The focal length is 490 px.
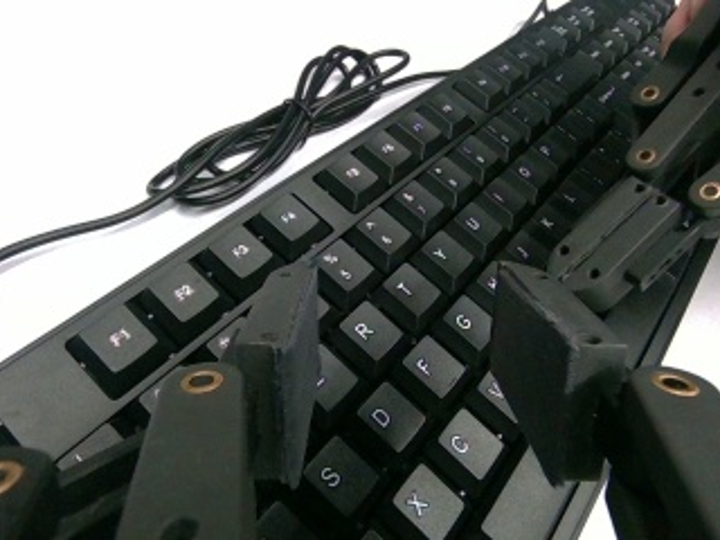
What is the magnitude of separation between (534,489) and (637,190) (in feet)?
0.29

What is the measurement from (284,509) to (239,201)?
0.346 ft

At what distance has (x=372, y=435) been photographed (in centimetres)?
11.9

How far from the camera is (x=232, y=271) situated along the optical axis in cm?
13.3

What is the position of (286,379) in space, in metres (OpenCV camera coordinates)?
(-0.011, 0.016, 0.074)

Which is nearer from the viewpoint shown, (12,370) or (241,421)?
(241,421)

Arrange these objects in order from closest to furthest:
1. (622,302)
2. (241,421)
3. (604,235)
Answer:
(241,421) < (604,235) < (622,302)

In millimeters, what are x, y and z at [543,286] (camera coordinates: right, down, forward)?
(33, 3, 87)

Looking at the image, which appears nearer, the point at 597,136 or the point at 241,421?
the point at 241,421

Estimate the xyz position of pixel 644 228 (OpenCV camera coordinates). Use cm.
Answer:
(7.9, -1.2, 13.5)

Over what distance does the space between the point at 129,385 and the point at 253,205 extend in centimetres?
6.3

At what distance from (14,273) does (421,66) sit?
0.20m

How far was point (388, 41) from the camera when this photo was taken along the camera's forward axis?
0.25m

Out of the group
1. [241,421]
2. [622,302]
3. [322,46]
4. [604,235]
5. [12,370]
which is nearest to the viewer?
[241,421]

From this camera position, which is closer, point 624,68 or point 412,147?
point 412,147

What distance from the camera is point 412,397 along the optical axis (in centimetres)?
13.1

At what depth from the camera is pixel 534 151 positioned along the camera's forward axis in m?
0.19

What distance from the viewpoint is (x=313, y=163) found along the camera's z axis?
16.6 cm

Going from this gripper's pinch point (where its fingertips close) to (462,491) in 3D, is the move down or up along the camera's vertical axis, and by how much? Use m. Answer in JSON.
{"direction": "down", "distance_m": 0.047}

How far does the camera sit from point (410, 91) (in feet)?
0.75

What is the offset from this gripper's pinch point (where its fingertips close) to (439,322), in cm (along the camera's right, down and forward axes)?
(1.2, 0.8, 2.8)

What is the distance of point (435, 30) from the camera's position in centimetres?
26.4

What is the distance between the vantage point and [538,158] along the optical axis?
191mm

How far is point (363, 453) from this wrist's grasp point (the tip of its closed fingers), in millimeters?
39

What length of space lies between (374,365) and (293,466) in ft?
0.17

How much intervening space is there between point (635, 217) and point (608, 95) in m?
0.12

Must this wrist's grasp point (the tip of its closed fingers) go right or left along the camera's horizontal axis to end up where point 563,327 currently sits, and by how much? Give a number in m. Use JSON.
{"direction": "right", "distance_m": 0.020}
